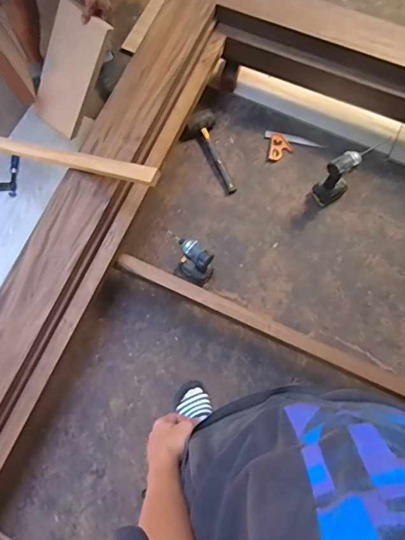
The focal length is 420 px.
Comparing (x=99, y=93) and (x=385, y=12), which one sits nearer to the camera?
(x=99, y=93)

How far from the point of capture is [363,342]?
1.543 m

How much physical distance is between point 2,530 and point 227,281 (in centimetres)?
110.6

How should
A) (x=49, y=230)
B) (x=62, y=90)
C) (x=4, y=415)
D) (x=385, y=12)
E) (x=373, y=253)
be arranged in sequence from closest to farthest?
1. (x=4, y=415)
2. (x=49, y=230)
3. (x=62, y=90)
4. (x=373, y=253)
5. (x=385, y=12)

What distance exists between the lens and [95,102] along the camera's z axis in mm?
1723

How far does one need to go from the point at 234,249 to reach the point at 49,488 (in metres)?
1.037

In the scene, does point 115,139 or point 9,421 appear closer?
point 9,421

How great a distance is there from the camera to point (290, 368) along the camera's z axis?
152.1 cm

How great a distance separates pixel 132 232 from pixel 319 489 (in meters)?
1.361

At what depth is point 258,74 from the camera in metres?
1.743

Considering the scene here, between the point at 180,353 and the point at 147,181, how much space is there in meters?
0.644

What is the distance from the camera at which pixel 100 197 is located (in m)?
1.272

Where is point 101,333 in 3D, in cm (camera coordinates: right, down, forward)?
(-36.4, 22.8, 151.2)

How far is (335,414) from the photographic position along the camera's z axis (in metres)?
0.423

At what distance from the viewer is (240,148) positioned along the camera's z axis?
173.9cm

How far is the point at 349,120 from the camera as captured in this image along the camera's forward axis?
5.797ft

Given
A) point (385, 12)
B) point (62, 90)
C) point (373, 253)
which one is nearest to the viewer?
point (62, 90)

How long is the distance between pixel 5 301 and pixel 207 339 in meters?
0.692

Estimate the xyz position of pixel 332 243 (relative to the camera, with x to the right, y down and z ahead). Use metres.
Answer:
(0.497, -0.102, 1.647)

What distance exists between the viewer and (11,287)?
1.245 m

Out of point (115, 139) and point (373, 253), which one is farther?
point (373, 253)

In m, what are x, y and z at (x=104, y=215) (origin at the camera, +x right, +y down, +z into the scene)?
(-0.298, -0.166, 1.272)

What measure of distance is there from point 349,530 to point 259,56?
1.701 meters
